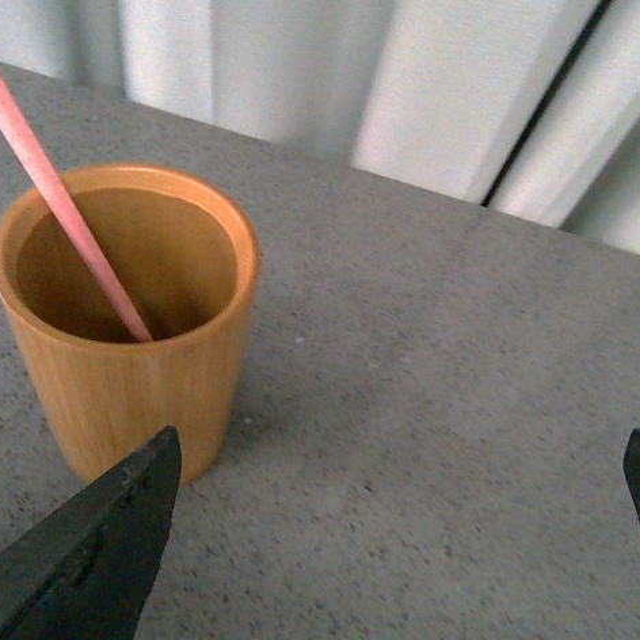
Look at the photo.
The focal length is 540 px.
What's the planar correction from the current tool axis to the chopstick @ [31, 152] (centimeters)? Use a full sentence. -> You point straight at the chopstick @ [31, 152] after moving 10.9 cm to the left and 3.1 cm up.
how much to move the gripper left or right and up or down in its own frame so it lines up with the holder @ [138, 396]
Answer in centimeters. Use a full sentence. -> To line the gripper up with the holder @ [138, 396] in its own frame, it should move 7.5 cm to the left and 3.6 cm down.
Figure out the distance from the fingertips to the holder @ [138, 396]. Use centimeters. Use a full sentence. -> From the end effector fingertips to the holder @ [138, 396] it is 10.2 cm.
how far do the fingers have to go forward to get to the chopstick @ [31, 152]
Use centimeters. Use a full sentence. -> The axial distance from the jaws to the chopstick @ [31, 152] is 9.7 cm.
